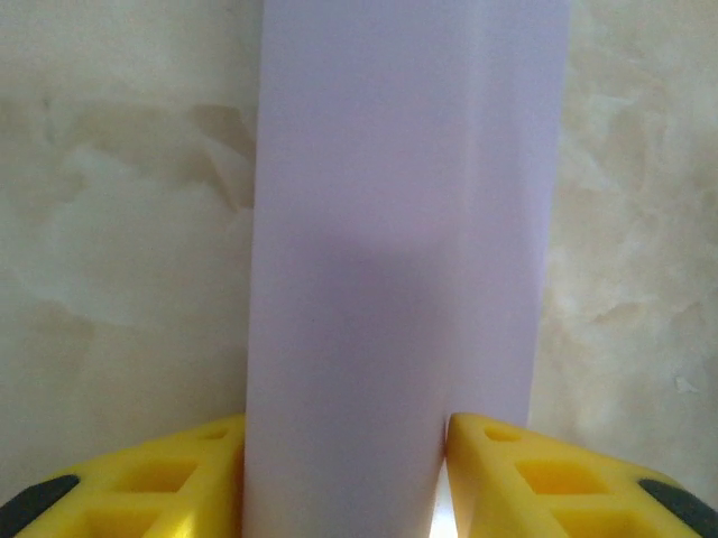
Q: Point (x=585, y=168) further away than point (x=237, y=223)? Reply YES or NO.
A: YES
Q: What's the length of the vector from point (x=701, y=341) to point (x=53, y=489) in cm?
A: 19.8
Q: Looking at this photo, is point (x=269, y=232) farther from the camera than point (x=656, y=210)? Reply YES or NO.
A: NO
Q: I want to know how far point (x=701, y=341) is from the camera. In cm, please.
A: 16.1
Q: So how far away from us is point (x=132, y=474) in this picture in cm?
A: 6.9
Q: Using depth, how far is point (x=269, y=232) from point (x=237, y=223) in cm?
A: 2.6
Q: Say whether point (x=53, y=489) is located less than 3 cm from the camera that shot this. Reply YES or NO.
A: NO
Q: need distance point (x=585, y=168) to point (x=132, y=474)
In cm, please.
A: 13.5
